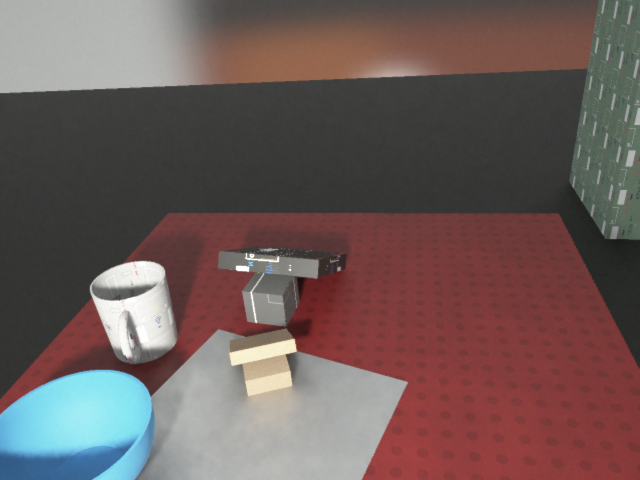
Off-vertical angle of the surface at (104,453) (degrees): 90
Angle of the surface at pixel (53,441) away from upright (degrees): 45
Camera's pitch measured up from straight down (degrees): 61
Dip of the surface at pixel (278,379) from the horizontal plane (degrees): 89
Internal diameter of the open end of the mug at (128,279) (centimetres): 8
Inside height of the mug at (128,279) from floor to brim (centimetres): 9
